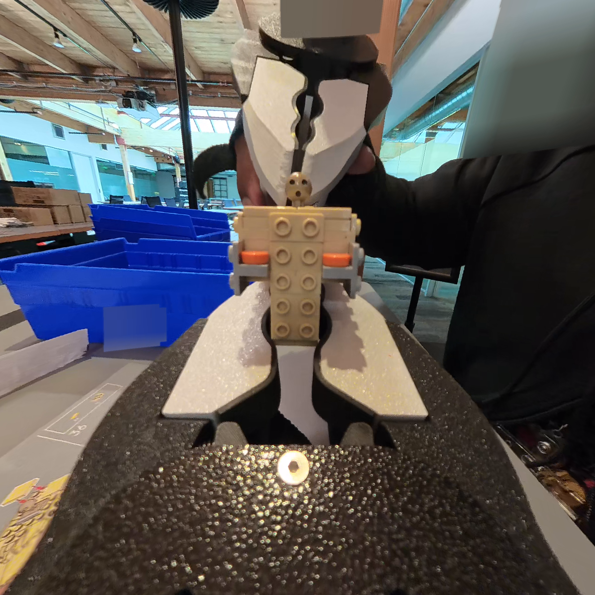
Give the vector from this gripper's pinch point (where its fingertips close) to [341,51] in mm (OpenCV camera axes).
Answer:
(26, -131, 1)

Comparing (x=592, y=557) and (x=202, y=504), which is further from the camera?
(x=592, y=557)

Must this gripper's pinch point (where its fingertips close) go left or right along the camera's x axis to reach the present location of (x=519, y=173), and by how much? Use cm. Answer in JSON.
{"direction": "right", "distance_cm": 23.7}

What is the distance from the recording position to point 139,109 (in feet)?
16.02

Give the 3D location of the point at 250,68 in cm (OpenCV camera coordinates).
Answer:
(-2.4, -11.8, 12.9)

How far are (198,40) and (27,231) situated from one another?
443.8 cm

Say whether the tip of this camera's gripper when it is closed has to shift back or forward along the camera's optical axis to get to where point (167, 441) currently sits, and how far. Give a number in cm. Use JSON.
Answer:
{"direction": "back", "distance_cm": 8.6}

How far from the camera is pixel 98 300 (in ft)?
0.94

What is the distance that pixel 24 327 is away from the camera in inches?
13.63

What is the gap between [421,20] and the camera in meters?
3.28

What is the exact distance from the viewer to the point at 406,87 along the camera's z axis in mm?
3786

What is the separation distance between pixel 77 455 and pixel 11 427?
75mm

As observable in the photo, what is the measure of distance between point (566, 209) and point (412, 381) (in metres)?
0.27

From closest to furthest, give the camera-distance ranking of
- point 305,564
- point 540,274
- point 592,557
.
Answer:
point 305,564
point 592,557
point 540,274

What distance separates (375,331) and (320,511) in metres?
0.06

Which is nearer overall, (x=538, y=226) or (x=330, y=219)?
(x=330, y=219)

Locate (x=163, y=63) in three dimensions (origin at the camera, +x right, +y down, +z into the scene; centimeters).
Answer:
(-250.1, -436.8, 466.9)

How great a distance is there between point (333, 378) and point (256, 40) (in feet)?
0.62

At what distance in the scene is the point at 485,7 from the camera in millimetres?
2238

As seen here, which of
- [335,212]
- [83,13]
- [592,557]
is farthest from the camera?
[83,13]

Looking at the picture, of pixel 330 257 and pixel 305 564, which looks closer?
pixel 305 564

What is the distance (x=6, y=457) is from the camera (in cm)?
17.3

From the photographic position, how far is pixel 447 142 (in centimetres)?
352.0

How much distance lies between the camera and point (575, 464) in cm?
19.0

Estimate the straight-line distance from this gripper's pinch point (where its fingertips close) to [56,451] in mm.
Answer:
213

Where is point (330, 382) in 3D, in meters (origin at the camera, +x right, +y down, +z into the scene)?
(0.009, 0.024, 0.070)

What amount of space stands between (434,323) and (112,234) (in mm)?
2436
